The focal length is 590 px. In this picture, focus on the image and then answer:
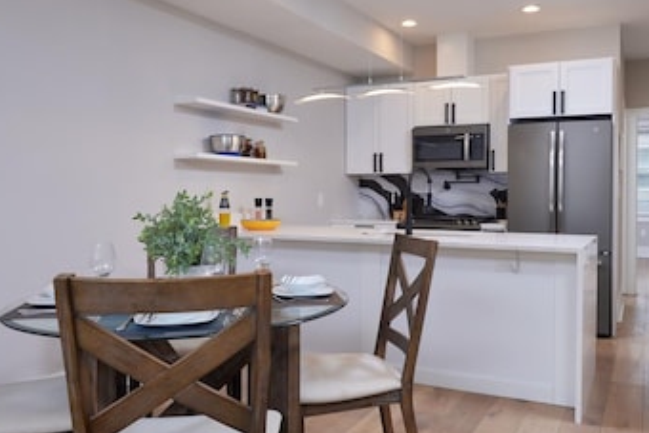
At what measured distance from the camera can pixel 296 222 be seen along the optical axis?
5.30 meters

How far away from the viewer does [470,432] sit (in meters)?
2.75

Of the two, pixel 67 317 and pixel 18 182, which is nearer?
pixel 67 317

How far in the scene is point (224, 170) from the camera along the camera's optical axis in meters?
4.41

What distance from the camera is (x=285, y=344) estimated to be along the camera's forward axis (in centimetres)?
192

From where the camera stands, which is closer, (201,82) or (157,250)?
(157,250)

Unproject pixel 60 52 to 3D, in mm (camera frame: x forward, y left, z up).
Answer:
(3257, 1397, 878)

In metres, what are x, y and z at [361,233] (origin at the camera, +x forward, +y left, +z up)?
(3.59, -0.24, -0.10)

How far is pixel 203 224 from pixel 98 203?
5.36ft

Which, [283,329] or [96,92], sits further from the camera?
[96,92]

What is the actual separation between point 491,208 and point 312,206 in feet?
5.67

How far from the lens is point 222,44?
4.38 meters

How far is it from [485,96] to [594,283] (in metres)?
2.43

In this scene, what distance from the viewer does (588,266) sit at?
301cm

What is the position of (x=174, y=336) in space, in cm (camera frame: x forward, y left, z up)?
(164, 40, -33)

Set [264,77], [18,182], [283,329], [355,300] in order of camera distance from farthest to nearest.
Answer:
[264,77] > [355,300] > [18,182] > [283,329]

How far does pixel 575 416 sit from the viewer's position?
2.86 metres

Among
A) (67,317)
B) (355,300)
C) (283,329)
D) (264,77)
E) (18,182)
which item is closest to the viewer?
(67,317)

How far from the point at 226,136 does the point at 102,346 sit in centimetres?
298

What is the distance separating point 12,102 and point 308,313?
2.08 metres

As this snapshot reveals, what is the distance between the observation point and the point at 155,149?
3845 millimetres

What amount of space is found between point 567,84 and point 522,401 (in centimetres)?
273

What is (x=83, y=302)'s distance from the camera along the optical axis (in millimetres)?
1301
